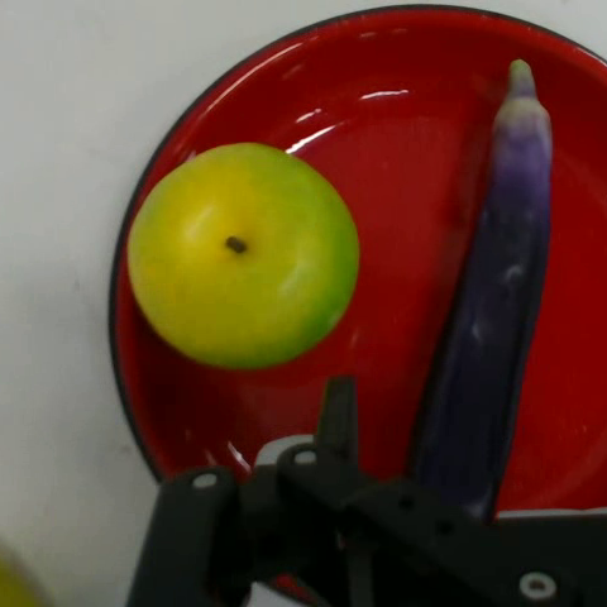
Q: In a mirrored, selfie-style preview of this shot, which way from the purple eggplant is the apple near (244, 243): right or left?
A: right
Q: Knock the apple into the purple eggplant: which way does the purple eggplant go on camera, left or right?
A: right
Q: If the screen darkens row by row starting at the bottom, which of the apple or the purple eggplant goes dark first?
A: the purple eggplant
